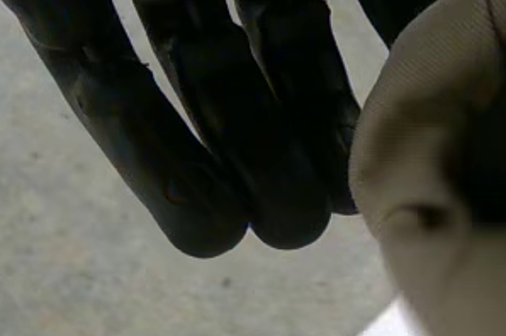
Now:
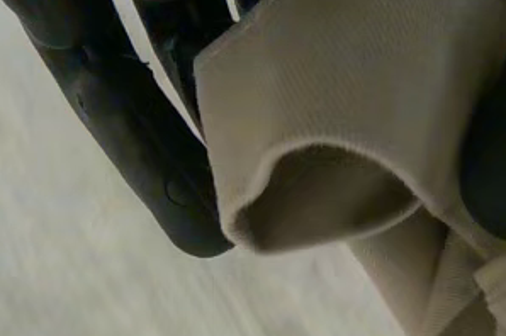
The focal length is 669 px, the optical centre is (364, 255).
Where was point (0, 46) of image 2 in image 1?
out of view
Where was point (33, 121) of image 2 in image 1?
out of view
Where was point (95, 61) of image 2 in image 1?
on the gripper
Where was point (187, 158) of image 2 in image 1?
on the gripper
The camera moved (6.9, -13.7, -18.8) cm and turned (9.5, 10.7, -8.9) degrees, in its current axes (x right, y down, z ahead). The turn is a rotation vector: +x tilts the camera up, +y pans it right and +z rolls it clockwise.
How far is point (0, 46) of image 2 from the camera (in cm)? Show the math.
Match in image 1: out of view, so can't triangulate
Estimated depth ≈ 61.7 cm
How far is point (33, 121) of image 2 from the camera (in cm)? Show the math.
Match in image 1: out of view, so can't triangulate
Estimated depth ≈ 62.9 cm
